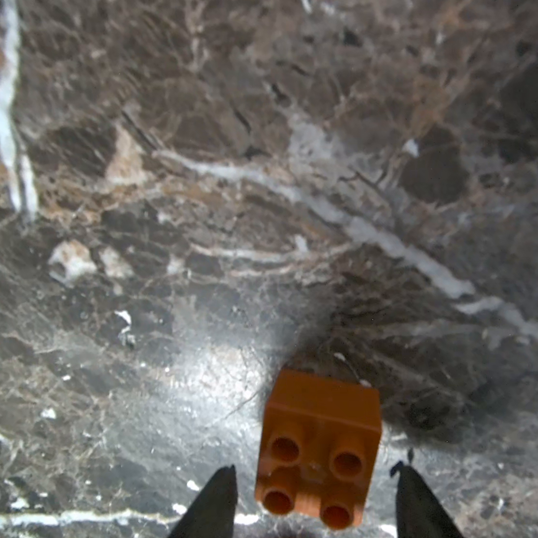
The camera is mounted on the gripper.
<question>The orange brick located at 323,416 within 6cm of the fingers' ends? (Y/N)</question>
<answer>Y</answer>
